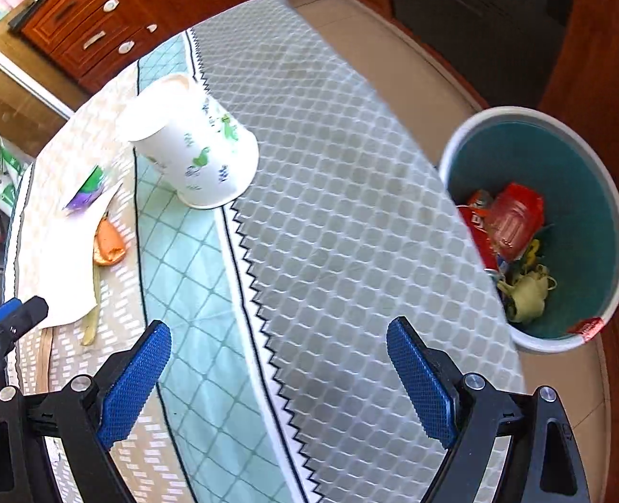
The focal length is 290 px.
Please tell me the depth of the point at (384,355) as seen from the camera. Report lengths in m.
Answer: Somewhere near 0.149m.
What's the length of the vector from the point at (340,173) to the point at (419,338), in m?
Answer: Estimated: 0.122m.
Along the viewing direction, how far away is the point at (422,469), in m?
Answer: Estimated at 0.124m.
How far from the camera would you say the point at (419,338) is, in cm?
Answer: Close to 9.7cm.
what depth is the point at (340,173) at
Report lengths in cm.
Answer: Depth: 18.6cm.
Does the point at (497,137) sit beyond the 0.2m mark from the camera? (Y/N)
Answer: Y
